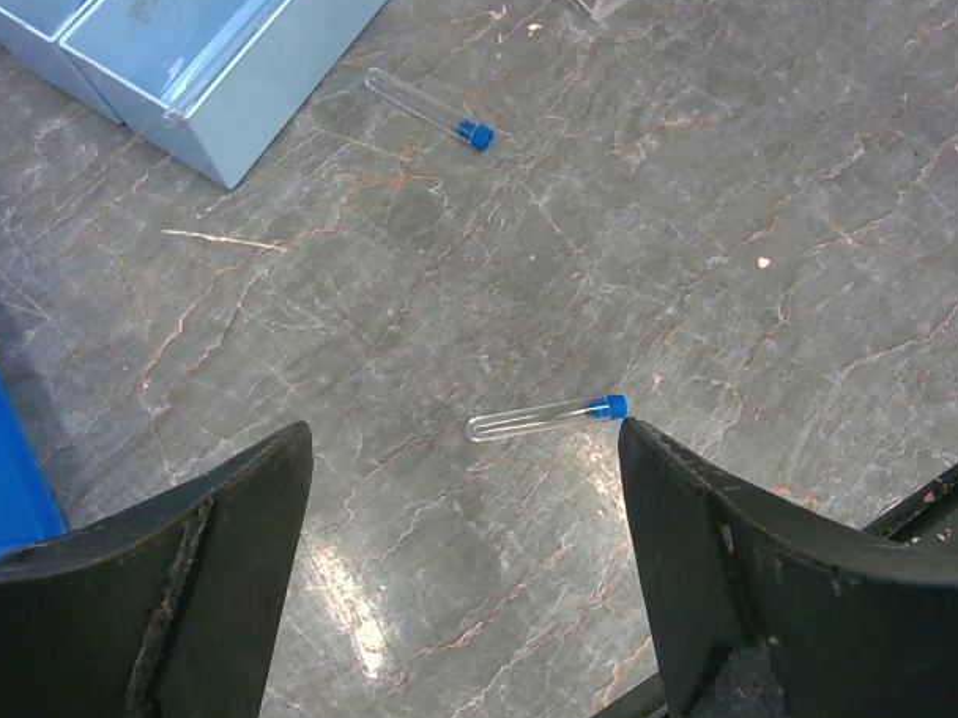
Prompt: If the gripper were to line up with the blue bin at (10,514), would it shift left or right?
Response: Left

Prompt: If the gripper were to line up with the light-blue box at (254,43), would it shift left or right?
Response: Left

Prompt: Check whether the blue cap at (475,133) sits less than 4.8 inches away from the jaw tips. Yes or no?
Response: No

Prompt: how far away is the light-blue box at (254,43) from the camera in this shot
Response: Approximately 11.5 inches

